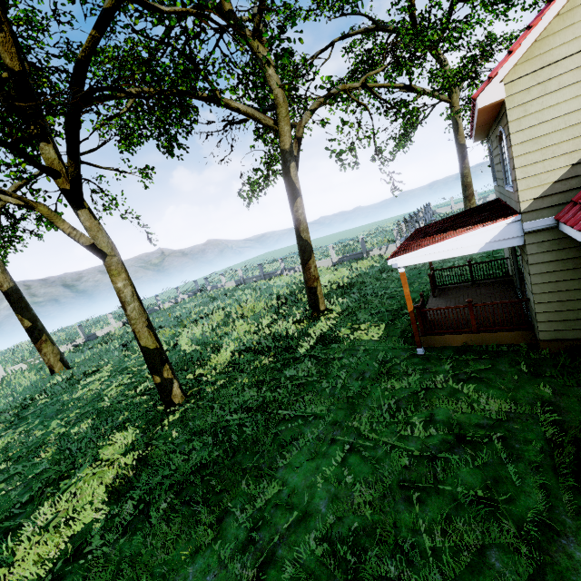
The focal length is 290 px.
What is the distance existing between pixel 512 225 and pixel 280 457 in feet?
25.3

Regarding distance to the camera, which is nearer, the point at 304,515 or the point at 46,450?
the point at 304,515

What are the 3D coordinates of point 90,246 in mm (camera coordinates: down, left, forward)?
(-1517, 6896, 10008)

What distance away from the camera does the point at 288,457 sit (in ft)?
21.5

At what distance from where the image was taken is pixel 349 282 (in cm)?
1970

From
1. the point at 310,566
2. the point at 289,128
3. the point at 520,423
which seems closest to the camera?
the point at 310,566

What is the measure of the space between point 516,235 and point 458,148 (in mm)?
27029

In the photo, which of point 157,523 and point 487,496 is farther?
point 157,523

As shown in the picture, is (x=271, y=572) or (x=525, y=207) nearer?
(x=271, y=572)

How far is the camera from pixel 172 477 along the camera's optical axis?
22.6 ft

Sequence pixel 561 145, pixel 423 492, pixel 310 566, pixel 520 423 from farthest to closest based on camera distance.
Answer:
1. pixel 561 145
2. pixel 520 423
3. pixel 423 492
4. pixel 310 566

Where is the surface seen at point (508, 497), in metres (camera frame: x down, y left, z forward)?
(3.18, -3.35, 4.45)

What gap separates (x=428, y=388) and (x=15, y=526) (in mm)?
10800

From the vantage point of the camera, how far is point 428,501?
4.76m

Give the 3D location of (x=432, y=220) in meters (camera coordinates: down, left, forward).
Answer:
(-5.87, -11.84, 24.22)

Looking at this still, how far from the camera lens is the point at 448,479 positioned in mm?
5004

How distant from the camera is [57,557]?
5.88 meters

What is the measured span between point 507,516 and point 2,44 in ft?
52.1

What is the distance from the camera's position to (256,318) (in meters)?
19.1

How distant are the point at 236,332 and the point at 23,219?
23916 mm

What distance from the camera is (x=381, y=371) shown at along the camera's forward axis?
28.9 ft

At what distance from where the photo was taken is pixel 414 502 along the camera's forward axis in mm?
4805

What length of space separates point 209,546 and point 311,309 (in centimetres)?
1155
